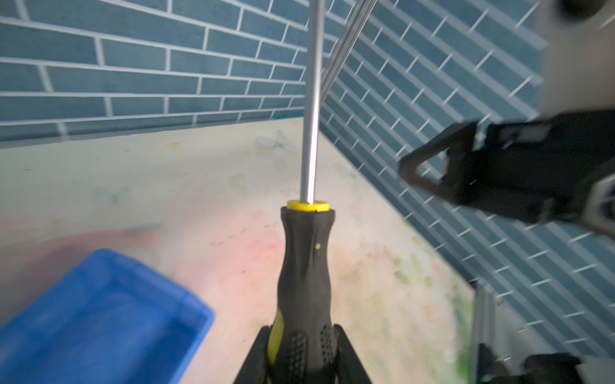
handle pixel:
(x=306, y=265)
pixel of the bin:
(x=99, y=316)
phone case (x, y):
can't see any phone case
